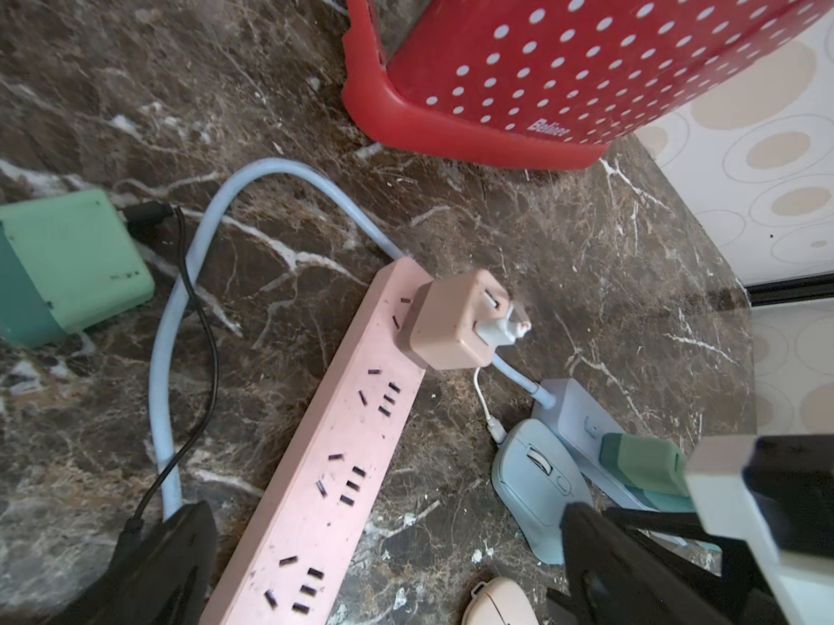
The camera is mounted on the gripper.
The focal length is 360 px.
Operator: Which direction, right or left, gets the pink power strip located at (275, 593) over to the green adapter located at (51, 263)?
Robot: left
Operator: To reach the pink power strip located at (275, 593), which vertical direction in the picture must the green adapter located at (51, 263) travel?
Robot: down
